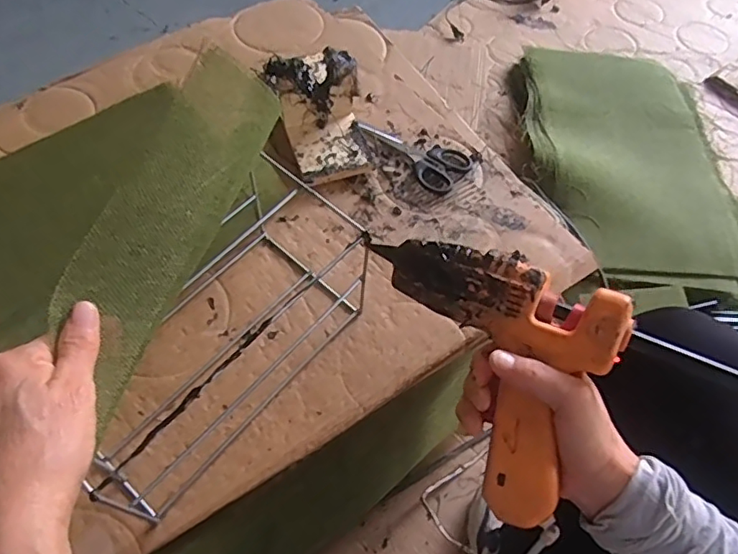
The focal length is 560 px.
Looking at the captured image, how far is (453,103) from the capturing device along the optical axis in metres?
1.154

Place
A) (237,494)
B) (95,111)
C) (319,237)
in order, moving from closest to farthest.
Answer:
(237,494) < (319,237) < (95,111)

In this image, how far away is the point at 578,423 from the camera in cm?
34.1

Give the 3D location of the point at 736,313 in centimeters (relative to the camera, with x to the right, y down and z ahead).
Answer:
(60.0, 5.9, 92.0)

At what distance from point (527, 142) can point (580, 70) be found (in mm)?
243

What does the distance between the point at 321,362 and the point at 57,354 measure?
0.830 feet

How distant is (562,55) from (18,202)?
1.063 metres

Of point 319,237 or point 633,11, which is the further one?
point 633,11

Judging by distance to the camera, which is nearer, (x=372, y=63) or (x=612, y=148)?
(x=372, y=63)

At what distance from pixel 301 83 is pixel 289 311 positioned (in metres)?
0.247

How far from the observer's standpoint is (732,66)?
122.2cm

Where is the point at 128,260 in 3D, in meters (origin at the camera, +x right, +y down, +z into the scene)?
(-0.142, -0.010, 0.332)

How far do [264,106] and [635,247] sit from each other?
75.5cm

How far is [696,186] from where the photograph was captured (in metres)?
1.015

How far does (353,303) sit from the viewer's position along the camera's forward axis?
546 mm

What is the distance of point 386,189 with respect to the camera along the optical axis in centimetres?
61.8

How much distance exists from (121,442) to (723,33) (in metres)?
1.519

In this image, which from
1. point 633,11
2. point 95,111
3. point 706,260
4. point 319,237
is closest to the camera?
point 319,237

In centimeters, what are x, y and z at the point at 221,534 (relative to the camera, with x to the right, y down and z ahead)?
(-13.3, 23.3, 50.9)

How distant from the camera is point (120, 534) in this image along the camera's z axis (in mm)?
440

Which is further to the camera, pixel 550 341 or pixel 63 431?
pixel 550 341

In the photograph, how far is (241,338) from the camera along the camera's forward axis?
0.531 metres

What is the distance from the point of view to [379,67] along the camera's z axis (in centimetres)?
71.9
